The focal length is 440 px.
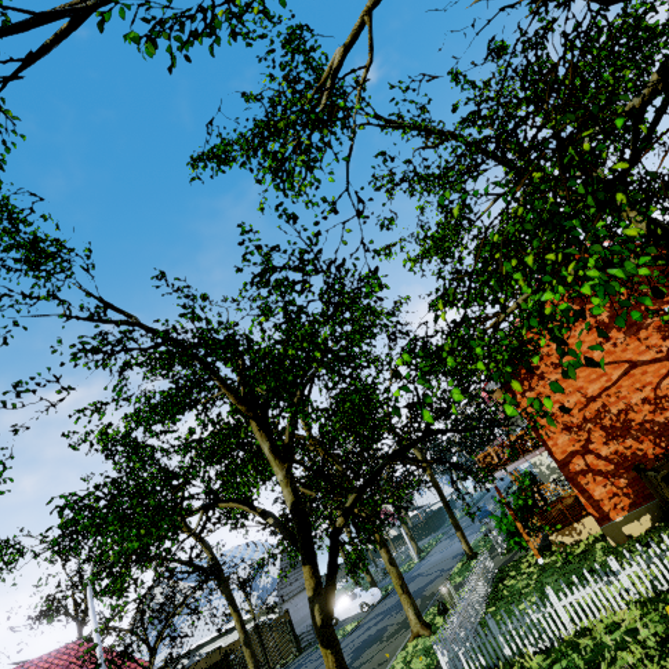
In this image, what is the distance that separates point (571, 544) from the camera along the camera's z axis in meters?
18.9

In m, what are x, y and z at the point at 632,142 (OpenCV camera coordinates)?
(5.56, -3.61, 7.86)

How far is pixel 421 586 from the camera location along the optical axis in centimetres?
3152

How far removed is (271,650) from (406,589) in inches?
561

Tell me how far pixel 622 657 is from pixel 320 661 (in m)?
21.6

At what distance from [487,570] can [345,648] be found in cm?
1012

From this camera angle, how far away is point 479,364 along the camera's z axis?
14.2ft

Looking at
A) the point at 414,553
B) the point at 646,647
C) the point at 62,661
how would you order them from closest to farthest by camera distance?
the point at 646,647 → the point at 62,661 → the point at 414,553

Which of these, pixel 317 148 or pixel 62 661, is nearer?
pixel 317 148

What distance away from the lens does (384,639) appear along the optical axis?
23229mm

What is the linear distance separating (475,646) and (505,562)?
13.1m

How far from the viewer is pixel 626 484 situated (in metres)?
16.0

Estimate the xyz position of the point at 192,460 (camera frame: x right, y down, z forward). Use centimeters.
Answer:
(-831, 718, 2681)

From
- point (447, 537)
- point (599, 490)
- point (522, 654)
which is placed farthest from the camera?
point (447, 537)

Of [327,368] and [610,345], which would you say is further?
[610,345]

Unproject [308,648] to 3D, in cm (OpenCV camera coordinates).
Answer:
(-171, 2079, 3169)

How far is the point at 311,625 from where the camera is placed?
120 ft

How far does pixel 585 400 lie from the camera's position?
16.9 m

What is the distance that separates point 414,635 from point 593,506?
31.1 feet

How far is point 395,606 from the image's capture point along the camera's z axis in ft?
98.5

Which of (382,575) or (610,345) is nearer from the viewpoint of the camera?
(610,345)

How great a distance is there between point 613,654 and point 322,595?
20.3ft

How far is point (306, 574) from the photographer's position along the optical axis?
11040 millimetres
